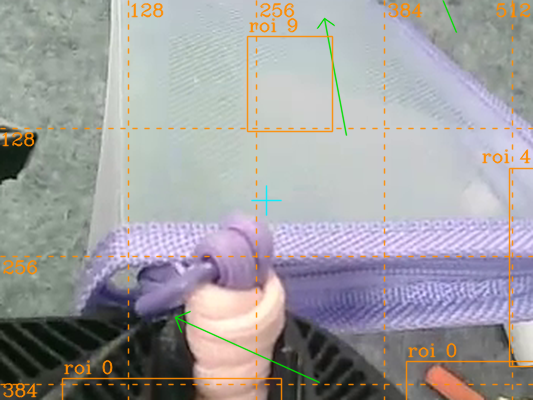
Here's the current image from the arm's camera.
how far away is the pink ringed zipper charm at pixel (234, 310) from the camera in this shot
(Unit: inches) Roughly 4.3 inches from the viewpoint.
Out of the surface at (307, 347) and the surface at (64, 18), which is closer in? Should be the surface at (307, 347).
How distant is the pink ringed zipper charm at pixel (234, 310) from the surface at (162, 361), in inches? The distance is about 0.7 inches.
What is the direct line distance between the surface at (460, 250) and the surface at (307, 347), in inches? Roughly 2.1 inches.
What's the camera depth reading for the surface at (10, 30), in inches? 12.2 inches.
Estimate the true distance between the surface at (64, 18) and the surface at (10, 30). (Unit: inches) Estimated: 0.9 inches.
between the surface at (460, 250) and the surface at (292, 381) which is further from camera The surface at (460, 250), it's more distant.
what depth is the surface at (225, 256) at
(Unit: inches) Depth: 4.2 inches.
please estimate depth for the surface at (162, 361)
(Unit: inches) Looks like 4.6 inches.
